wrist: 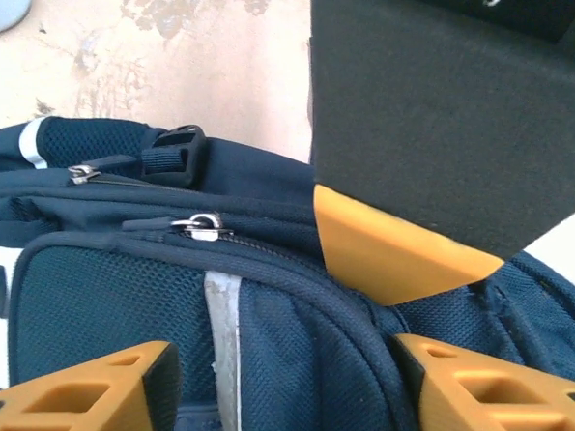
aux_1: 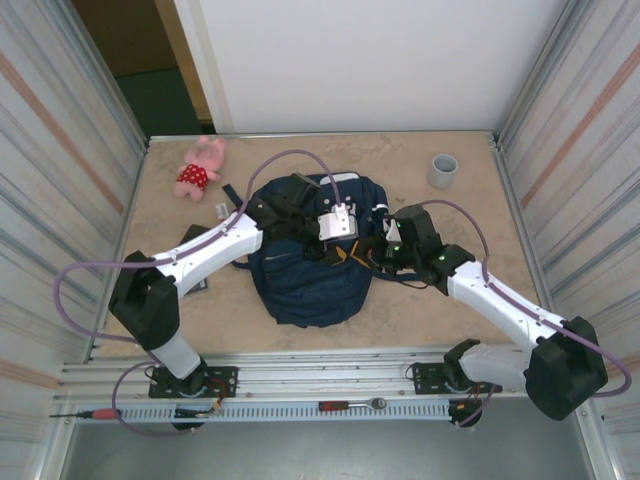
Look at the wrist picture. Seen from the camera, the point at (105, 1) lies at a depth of 361 mm.
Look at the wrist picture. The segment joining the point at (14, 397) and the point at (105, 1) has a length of 405 mm.
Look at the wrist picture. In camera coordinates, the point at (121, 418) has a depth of 64 mm.
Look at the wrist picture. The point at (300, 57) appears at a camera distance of 318 mm.
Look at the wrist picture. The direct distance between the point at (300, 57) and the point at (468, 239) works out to 285 mm.
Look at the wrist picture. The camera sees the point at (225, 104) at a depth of 311 mm.
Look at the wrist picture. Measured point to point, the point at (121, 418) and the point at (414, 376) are 56 mm apart.
